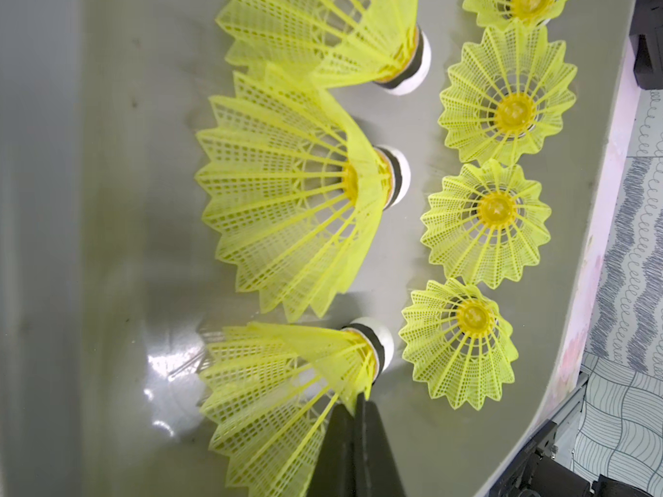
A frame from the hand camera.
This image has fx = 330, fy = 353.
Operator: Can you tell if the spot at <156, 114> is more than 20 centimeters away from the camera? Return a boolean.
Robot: false
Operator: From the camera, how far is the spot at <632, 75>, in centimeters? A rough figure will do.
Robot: It's roughly 43 centimeters from the lens.
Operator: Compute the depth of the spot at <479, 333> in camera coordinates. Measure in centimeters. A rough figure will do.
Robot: Depth: 19 centimeters.
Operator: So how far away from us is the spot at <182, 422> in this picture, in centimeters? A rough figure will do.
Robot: Looks like 12 centimeters.
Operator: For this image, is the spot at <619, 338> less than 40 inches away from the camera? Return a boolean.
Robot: true
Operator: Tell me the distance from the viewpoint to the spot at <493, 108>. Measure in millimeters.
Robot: About 193 millimeters from the camera.
